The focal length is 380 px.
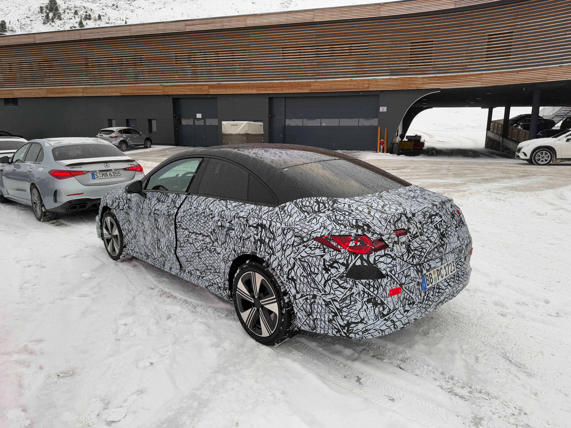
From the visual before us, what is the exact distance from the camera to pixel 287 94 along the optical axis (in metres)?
24.9

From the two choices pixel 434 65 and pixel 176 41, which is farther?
pixel 176 41

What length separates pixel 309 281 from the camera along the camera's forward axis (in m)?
2.59

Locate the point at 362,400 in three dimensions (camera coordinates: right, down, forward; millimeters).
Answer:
(496, 1204, 2451)

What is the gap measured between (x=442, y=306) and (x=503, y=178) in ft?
32.6

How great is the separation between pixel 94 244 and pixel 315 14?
2161cm

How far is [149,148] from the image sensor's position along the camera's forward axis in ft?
87.3

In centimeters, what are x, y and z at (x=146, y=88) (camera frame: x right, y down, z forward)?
(-1003, -908, 2756)

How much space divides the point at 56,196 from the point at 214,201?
4733 mm

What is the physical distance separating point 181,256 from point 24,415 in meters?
1.73

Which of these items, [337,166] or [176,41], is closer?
[337,166]

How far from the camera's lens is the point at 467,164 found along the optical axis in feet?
55.2

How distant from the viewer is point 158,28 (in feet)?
86.4

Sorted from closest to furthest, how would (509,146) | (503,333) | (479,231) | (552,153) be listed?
(503,333), (479,231), (552,153), (509,146)

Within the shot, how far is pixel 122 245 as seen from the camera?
4.78 meters

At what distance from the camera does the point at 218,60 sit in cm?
2569

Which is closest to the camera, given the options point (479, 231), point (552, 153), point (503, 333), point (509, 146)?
point (503, 333)

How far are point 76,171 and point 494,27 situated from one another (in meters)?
21.2

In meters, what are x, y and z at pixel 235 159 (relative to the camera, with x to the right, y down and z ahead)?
(-0.45, -0.49, 3.40)

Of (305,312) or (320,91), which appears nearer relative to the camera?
(305,312)

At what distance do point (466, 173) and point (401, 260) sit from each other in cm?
1247

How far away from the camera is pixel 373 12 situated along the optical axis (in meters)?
21.8

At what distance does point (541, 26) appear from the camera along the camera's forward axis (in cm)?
1812
